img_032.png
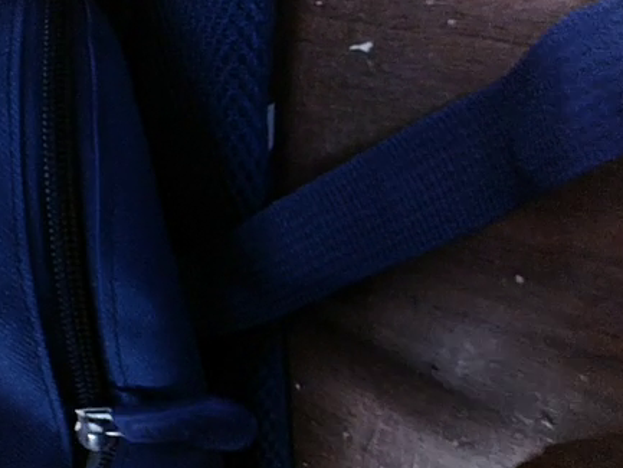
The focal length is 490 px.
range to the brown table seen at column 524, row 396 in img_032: 0.09 m
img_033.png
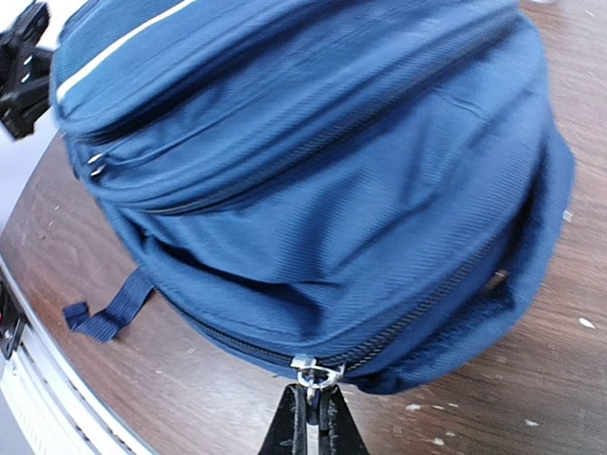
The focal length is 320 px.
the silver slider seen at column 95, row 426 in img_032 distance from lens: 0.09 m
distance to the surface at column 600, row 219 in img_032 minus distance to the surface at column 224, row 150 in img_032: -0.04 m
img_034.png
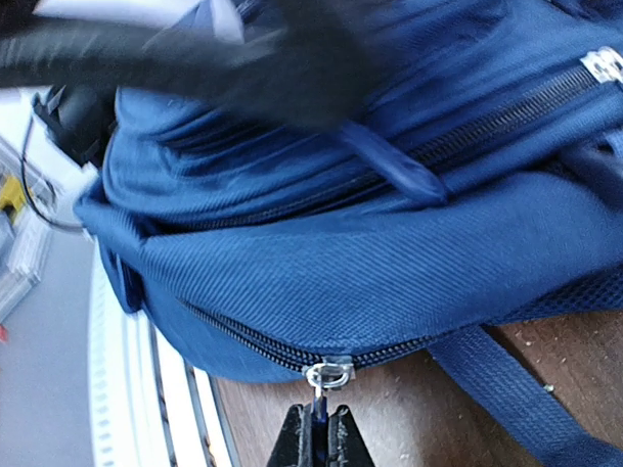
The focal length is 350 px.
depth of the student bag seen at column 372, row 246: 0.08 m
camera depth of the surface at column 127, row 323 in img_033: 0.22 m
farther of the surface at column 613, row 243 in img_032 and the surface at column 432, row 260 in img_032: the surface at column 432, row 260 in img_032
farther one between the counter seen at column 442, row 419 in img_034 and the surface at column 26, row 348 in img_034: the surface at column 26, row 348 in img_034
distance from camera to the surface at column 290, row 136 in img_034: 0.08 m
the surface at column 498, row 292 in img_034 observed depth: 0.08 m
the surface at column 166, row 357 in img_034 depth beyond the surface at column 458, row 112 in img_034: 0.13 m
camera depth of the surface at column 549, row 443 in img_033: 0.11 m
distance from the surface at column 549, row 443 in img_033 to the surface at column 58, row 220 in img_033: 0.51 m
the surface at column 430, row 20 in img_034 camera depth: 0.08 m
